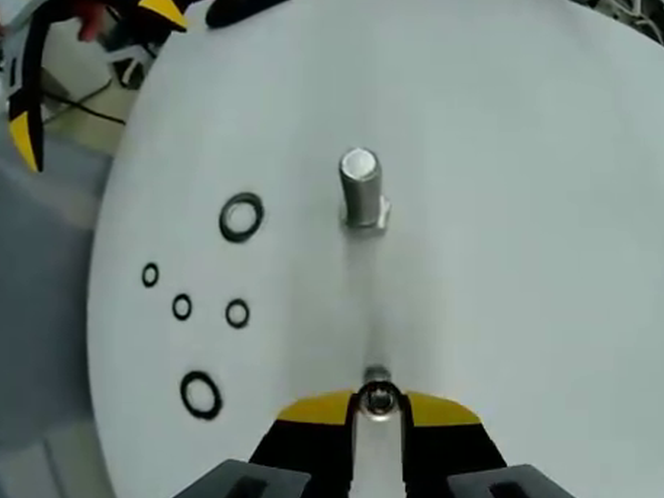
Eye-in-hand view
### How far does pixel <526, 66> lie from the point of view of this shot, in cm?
about 20.9 centimeters

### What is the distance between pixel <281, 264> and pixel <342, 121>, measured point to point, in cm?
about 11.2 centimeters

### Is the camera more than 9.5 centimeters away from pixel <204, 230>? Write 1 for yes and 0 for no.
1

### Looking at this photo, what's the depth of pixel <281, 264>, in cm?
about 19.1 centimeters

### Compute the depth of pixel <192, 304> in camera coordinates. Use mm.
about 193 millimeters

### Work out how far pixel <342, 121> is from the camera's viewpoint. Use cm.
about 21.2 centimeters

